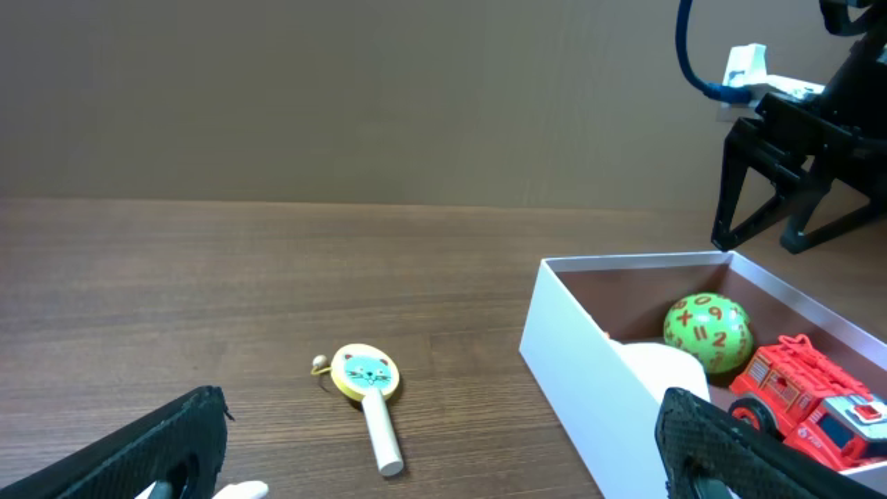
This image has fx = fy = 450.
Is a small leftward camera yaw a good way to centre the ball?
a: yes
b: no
b

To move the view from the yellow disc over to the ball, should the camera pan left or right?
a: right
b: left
a

